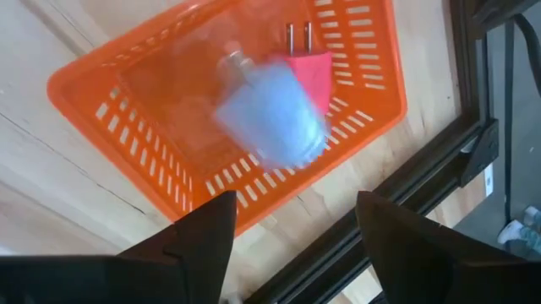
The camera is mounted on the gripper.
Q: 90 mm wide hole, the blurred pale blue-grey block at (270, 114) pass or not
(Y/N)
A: Y
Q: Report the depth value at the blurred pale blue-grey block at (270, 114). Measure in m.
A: I'd say 0.158 m.
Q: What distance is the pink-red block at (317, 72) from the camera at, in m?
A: Maybe 0.165 m.
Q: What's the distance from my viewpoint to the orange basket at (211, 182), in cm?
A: The orange basket at (211, 182) sits about 19.1 cm away.
